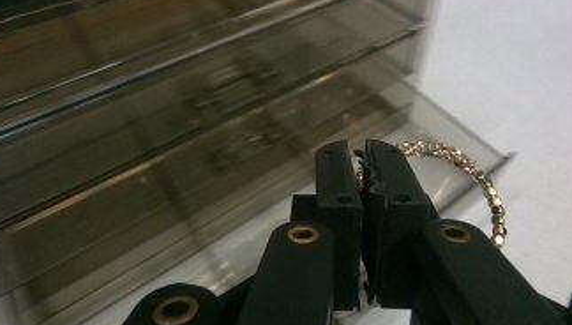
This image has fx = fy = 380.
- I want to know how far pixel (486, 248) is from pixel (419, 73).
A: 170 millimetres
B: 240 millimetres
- B
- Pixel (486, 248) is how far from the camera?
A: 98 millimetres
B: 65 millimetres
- B
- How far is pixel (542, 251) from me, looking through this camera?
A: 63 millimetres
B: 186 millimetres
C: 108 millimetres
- B
